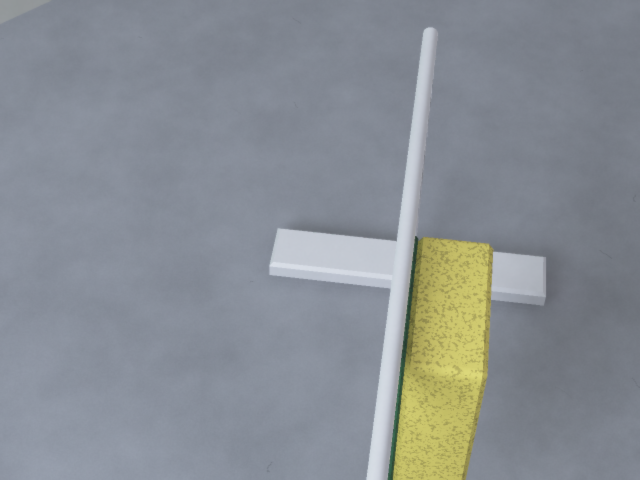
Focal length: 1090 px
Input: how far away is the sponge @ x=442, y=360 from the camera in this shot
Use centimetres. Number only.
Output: 40.1
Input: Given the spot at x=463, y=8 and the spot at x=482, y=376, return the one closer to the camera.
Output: spot at x=482, y=376
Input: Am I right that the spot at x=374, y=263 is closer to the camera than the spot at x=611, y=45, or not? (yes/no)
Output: Yes
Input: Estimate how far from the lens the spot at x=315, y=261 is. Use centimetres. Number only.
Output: 63.6
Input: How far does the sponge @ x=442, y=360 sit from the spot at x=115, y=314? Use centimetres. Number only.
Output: 27.8
